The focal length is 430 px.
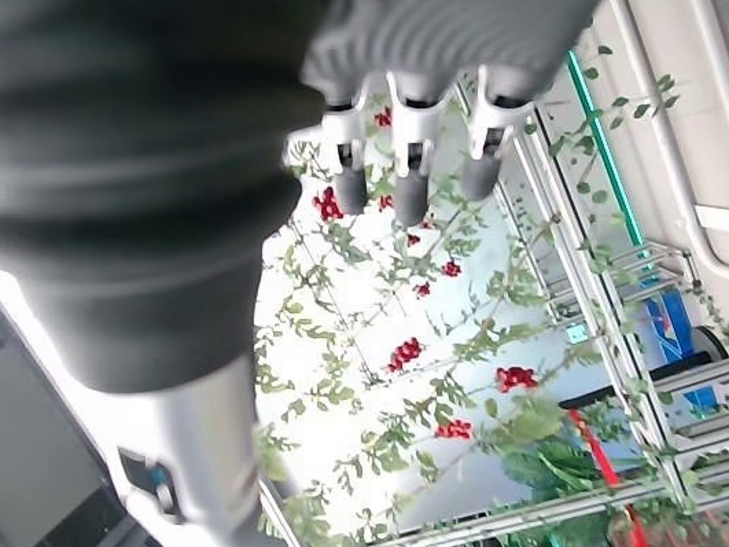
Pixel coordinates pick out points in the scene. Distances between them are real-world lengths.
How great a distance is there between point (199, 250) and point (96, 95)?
33mm

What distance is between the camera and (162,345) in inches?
3.15

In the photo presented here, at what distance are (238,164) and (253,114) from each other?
0.010 meters

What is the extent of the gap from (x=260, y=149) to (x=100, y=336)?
0.164ft

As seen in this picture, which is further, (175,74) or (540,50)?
(540,50)

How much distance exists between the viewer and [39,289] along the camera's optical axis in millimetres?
71

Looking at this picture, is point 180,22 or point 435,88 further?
point 435,88

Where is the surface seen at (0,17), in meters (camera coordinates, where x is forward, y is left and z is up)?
(0.071, 0.058, 0.041)

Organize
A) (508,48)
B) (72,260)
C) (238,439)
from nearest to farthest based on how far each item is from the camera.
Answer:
(72,260) < (238,439) < (508,48)

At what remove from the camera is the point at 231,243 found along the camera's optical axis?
0.097 m

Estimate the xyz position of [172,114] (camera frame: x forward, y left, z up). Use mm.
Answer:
(81, 35, 28)

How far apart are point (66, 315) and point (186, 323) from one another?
0.79 inches

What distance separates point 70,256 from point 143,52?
1.44 inches

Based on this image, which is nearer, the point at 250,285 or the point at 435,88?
the point at 250,285

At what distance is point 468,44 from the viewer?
0.140m

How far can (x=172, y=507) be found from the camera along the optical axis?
0.346 feet

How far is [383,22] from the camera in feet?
0.422

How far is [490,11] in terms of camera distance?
0.439 feet

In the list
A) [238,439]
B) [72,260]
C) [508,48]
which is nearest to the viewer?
[72,260]

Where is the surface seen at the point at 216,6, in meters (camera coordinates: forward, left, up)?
(0.083, 0.027, 0.048)

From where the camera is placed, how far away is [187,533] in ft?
0.367

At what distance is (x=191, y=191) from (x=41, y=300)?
0.034 meters

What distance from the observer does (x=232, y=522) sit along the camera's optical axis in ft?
0.382
